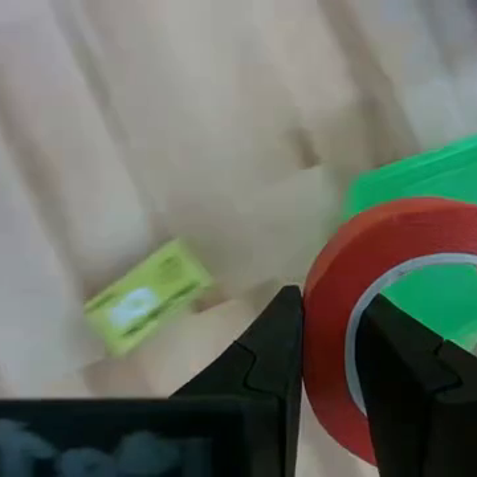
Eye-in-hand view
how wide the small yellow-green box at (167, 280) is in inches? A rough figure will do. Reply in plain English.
The small yellow-green box at (167, 280): about 1in.
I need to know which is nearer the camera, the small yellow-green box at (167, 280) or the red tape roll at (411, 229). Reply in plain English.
The red tape roll is nearer.
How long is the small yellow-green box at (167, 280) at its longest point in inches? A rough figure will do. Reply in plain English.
2in, roughly.
